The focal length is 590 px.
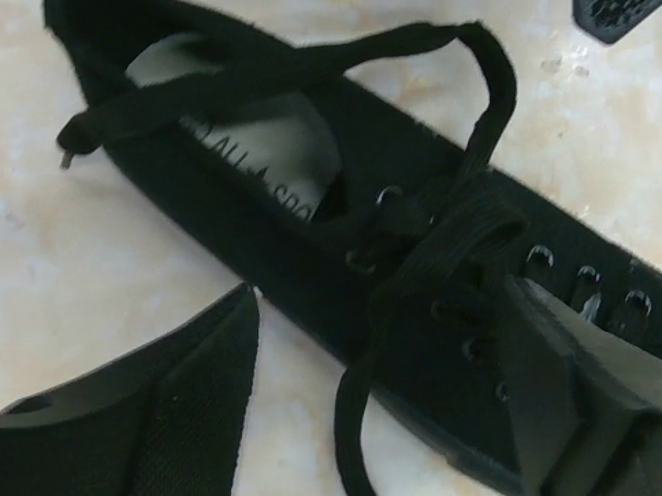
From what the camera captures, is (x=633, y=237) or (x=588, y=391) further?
(x=633, y=237)

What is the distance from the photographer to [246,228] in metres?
0.18

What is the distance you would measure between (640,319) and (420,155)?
0.08 metres

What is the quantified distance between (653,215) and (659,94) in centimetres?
4.7

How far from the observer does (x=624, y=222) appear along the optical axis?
0.21 m

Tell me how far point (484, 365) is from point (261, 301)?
8.3 centimetres

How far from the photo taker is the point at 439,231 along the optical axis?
16.4cm

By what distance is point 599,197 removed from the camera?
0.21 m

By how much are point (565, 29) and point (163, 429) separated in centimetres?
20.5

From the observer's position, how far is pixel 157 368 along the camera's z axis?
0.09m

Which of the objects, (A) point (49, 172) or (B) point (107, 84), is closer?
(B) point (107, 84)

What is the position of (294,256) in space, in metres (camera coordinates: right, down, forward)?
(-0.010, 0.002, 0.174)

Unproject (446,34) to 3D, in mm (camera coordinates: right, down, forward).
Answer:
(42, -77, 207)

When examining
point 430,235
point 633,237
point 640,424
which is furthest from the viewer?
point 633,237

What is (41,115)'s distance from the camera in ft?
0.73

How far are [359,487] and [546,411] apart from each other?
0.370 ft

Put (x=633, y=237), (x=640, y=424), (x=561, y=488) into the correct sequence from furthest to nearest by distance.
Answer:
(x=633, y=237)
(x=561, y=488)
(x=640, y=424)

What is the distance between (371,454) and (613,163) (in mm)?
141

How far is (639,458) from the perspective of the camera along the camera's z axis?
73 mm

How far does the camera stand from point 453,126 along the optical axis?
21.7 centimetres

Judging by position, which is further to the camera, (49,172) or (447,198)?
(49,172)

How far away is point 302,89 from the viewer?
172 millimetres

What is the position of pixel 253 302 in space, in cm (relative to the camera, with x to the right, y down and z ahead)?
(-1.7, 1.2, 13.7)
